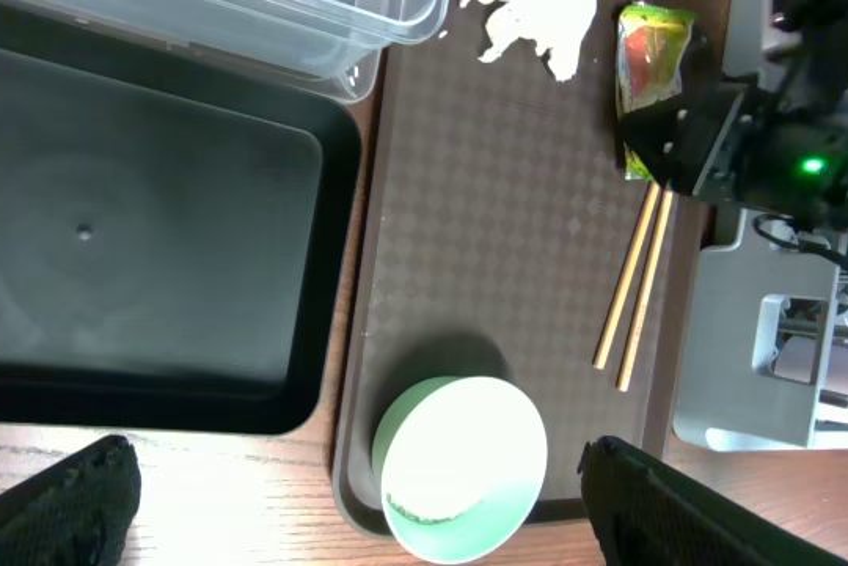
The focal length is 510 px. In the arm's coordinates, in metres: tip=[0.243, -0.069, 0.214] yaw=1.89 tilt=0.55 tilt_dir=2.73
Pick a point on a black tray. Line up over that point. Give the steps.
Black tray: at (106, 187)
Going straight down, the gripper lands at: (214, 320)
Error right in the picture ~ -0.057 m
Error up in the picture ~ 0.074 m
Picture right, in the arm's axes = (cos(yaw), sin(yaw)) = (cos(1.89), sin(1.89)) = (-0.314, 0.949)
Picture up, in the arm's axes = (-sin(yaw), cos(yaw)) = (-0.949, -0.314)
Move = error right * picture right + error up * picture up = -0.057 * (-0.314, 0.949) + 0.074 * (-0.949, -0.314) = (-0.052, -0.077) m
Target = tip + move = (0.243, -0.069) + (-0.052, -0.077) = (0.191, -0.146) m
Length of the move = sqrt((-0.052)**2 + (-0.077)**2) = 0.093 m
Lined up to begin with (within 0.02 m)? 0.093 >= 0.02, so no
